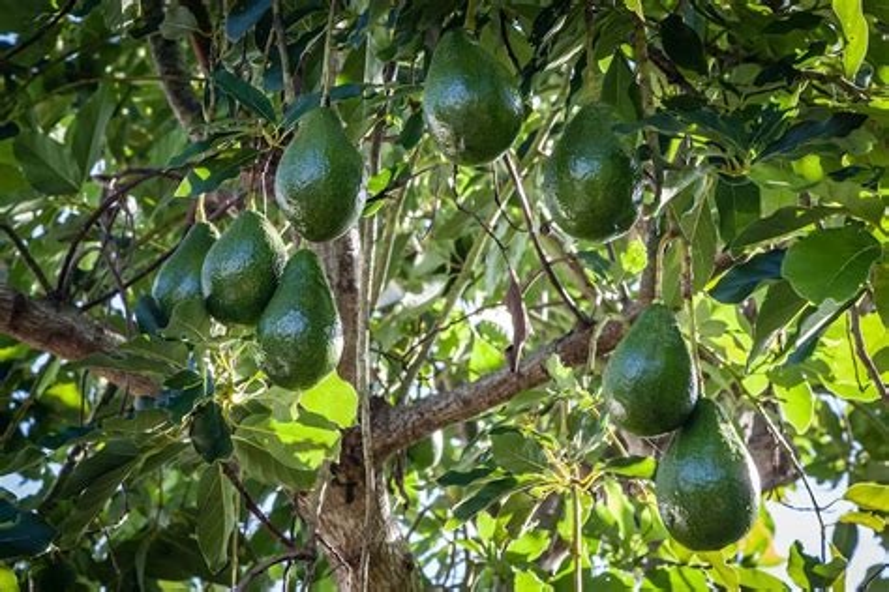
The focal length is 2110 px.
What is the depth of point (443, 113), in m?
1.67
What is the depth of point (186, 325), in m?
1.74
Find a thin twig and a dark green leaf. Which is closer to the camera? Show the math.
Thin twig: pixel (537, 242), depth ≈ 208.5 cm
Dark green leaf: pixel (779, 225), depth ≈ 169.7 cm
Compare the depths: 169.7 < 208.5
Closer to the camera: dark green leaf
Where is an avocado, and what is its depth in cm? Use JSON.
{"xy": [708, 482], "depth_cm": 165.1}
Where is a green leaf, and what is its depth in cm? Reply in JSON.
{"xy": [700, 235], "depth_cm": 184.9}
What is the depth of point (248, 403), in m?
1.90
